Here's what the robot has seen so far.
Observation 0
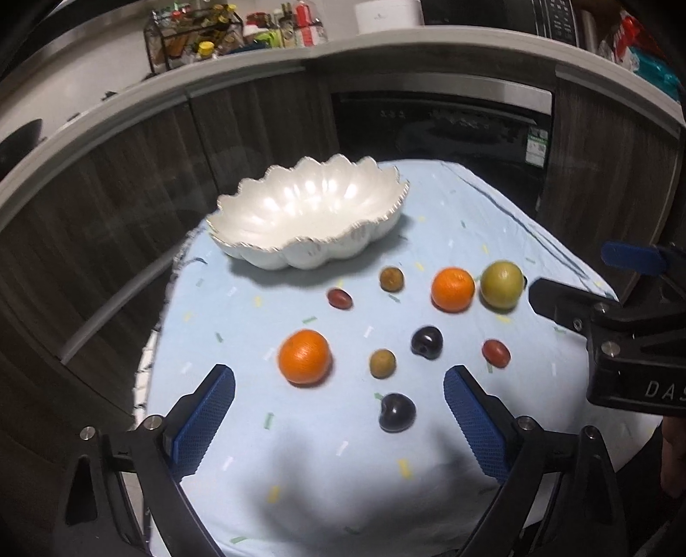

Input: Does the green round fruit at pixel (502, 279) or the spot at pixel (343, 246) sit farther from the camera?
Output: spot at pixel (343, 246)
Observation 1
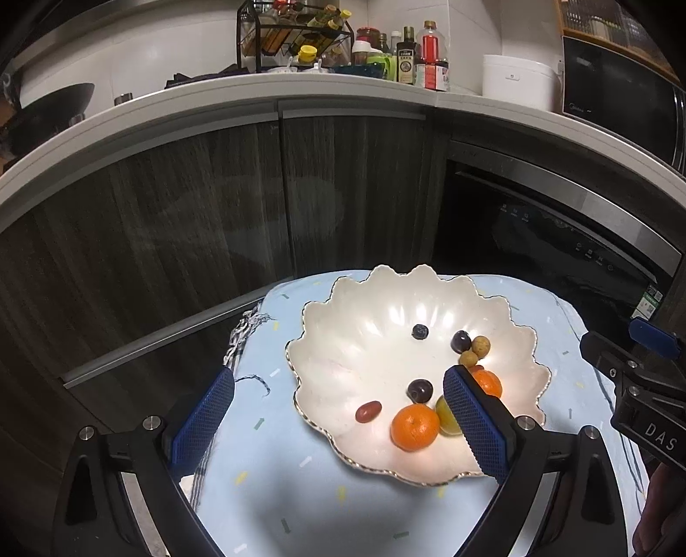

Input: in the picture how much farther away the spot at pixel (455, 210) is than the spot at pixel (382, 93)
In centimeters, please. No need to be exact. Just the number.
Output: 20
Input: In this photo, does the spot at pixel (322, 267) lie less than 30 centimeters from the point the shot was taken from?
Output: no
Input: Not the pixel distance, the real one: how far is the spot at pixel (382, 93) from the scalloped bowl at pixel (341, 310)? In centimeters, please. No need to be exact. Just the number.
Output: 41
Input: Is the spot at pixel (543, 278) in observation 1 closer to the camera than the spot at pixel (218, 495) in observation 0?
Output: no
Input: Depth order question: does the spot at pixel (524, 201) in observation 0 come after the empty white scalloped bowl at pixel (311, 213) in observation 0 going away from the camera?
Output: yes
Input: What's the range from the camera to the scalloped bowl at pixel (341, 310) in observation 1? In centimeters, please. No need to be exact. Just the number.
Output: 33
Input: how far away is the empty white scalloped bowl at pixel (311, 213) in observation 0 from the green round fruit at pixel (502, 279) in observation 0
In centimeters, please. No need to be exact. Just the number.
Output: 31
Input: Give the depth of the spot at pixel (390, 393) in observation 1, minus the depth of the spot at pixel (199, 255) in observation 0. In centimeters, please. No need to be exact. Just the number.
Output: -12
